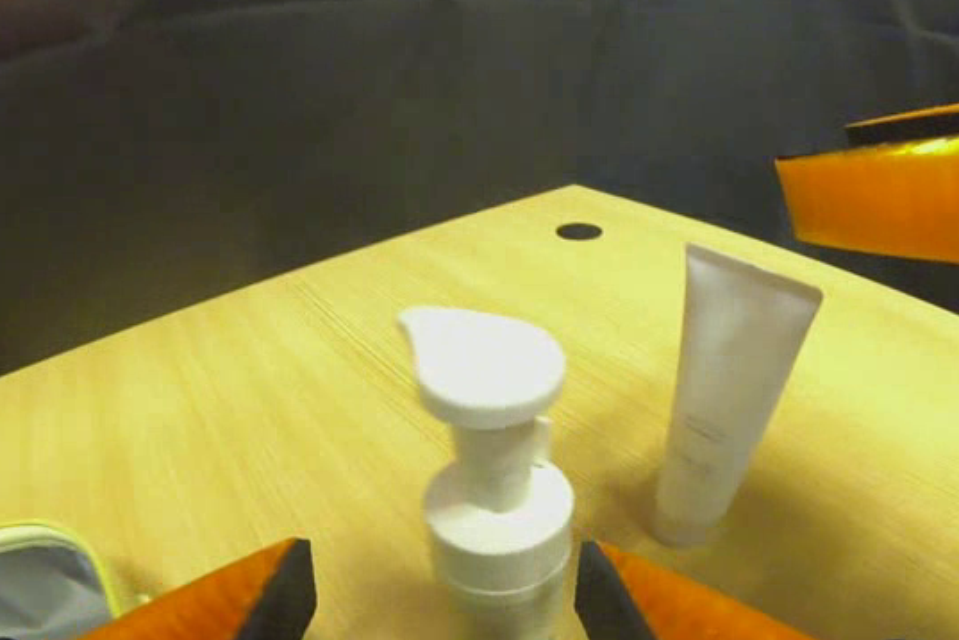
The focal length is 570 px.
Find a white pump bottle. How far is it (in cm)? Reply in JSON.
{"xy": [499, 524], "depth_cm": 14.7}
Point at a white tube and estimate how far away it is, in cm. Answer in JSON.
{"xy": [754, 310], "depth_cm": 18.3}
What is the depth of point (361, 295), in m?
0.569
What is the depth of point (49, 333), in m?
0.478
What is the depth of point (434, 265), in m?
0.617
